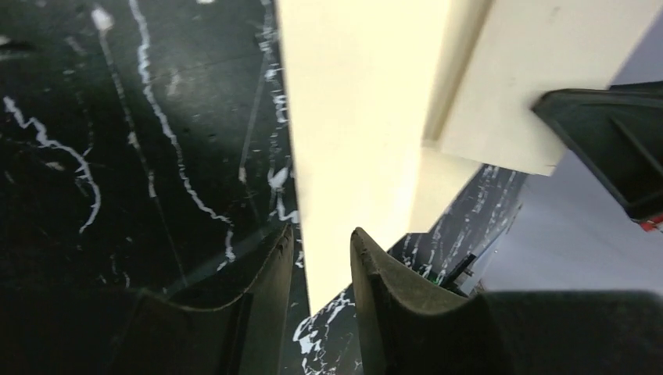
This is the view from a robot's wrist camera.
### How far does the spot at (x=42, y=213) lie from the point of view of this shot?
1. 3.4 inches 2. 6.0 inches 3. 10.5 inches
1

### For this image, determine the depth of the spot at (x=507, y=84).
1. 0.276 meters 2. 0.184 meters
2

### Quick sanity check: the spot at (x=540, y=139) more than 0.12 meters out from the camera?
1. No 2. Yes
2

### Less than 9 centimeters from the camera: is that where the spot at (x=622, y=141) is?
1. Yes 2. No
2

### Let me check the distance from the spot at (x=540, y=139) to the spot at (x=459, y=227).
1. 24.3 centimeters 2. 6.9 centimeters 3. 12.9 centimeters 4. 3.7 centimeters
1

